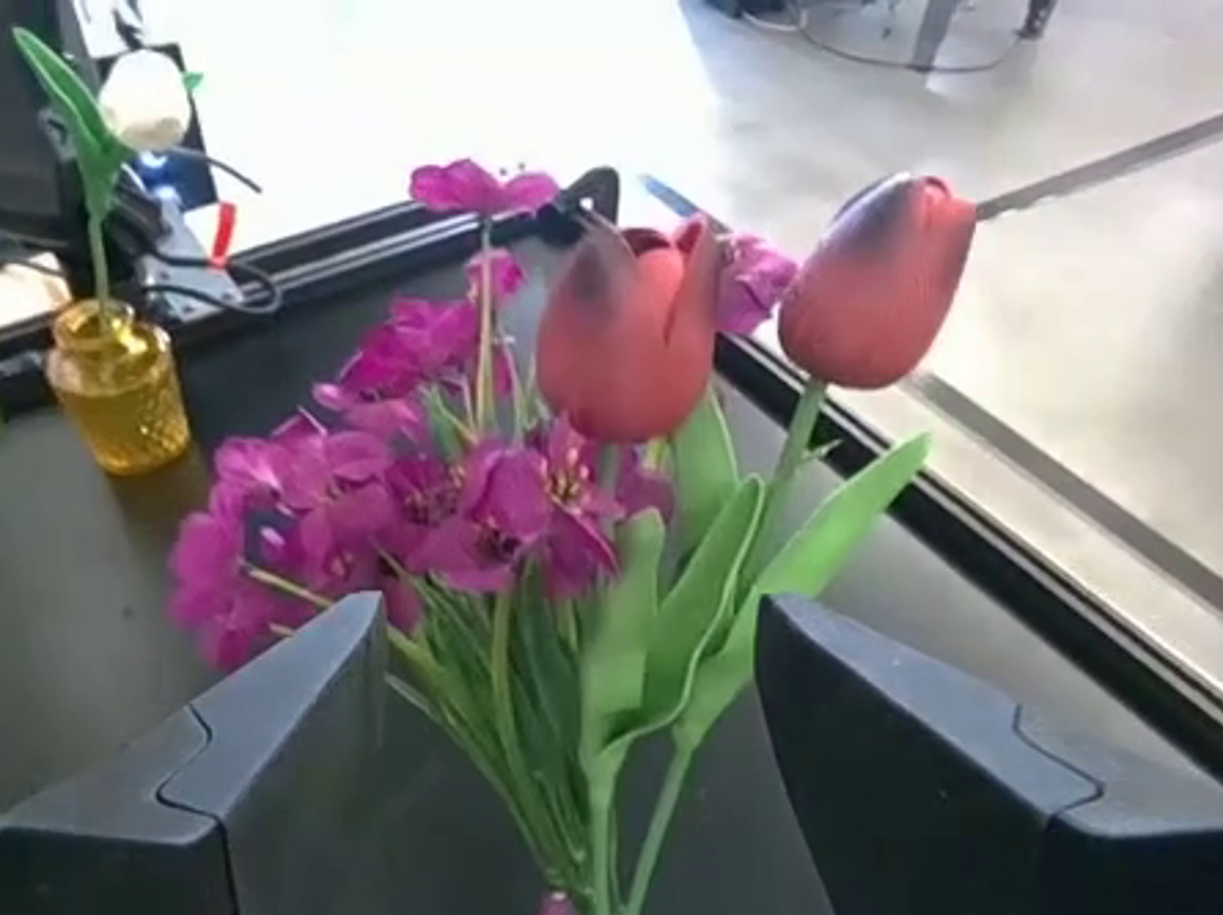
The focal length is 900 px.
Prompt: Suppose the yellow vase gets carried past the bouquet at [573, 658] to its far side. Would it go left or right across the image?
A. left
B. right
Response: B

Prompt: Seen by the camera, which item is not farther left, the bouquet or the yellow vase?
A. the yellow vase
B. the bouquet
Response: B

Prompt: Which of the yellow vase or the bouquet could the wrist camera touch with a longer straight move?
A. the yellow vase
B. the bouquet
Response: A

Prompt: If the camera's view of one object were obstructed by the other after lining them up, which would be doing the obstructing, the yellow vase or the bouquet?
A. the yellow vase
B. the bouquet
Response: B

